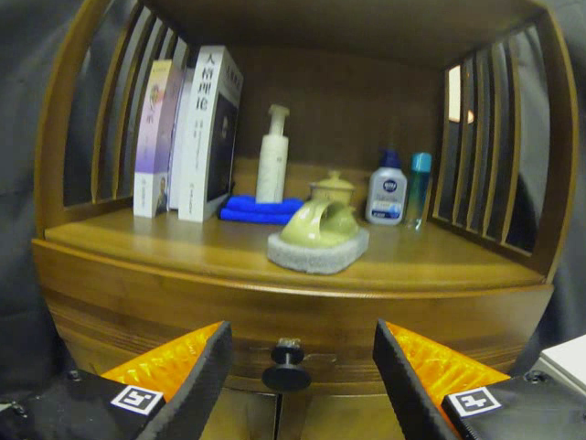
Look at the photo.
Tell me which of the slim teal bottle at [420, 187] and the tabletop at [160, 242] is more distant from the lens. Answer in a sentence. Comparing the slim teal bottle at [420, 187] with the tabletop at [160, 242], the object at greater depth is the slim teal bottle.
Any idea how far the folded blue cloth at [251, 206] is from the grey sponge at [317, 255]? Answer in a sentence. Going straight from the folded blue cloth at [251, 206] to the grey sponge at [317, 255] covers 0.189 m.
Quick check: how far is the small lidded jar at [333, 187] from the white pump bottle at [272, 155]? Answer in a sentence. A straight line from the small lidded jar at [333, 187] to the white pump bottle at [272, 155] would be 0.108 m long.
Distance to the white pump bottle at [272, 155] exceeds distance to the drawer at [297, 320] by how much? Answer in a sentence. Taking the drawer at [297, 320] as the reference, the white pump bottle at [272, 155] is farther away by 0.229 m.
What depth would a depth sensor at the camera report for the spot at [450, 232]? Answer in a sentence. Along the camera's viewing axis, the spot at [450, 232] is 0.427 m out.
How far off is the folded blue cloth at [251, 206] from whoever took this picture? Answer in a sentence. The folded blue cloth at [251, 206] is at a depth of 0.400 m.
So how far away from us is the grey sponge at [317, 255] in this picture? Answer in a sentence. In this image, the depth of the grey sponge at [317, 255] is roughly 0.235 m.
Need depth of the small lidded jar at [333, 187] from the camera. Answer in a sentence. The depth of the small lidded jar at [333, 187] is 0.455 m.
